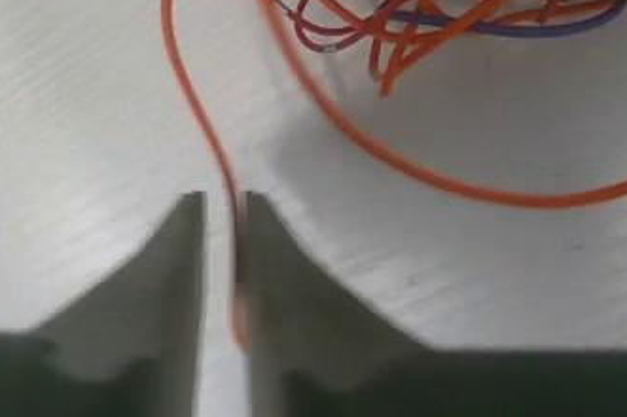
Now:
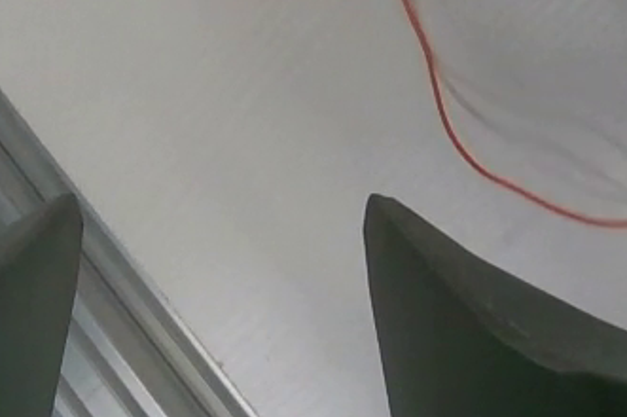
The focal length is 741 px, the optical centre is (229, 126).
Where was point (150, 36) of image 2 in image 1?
[17, 232]
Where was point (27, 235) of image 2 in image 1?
on the gripper
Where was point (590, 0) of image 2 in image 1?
out of view
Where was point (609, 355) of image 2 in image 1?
on the gripper
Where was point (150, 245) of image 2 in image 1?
out of view
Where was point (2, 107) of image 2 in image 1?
out of view
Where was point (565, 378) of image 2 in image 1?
on the gripper
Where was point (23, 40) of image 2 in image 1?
out of view
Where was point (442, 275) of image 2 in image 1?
on the gripper
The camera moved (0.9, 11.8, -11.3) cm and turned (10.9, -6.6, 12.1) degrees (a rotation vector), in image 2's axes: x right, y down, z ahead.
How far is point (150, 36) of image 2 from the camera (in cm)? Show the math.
Same point in image 1: (17, 232)
Lens distortion: small
Without the rotation = (17, 232) rotated by (-10.9, 6.6, -12.1) degrees = (140, 411)
Disparity in y = 411 − 36 = 375 px
Pixels from centre = 411 − 126 = 285 px
Depth = (focal length × move down − pixels from centre × move ahead) / disparity = (741 × 11.8 − 285 × (-11.3)) / 375 = (8743.8 − (-3220.5)) / 375 = 11964.3 / 375 = 31.9 cm
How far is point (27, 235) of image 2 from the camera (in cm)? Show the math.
Same point in image 1: it moves with the camera, so can't triangulate
Estimated depth ≈ 11.8 cm
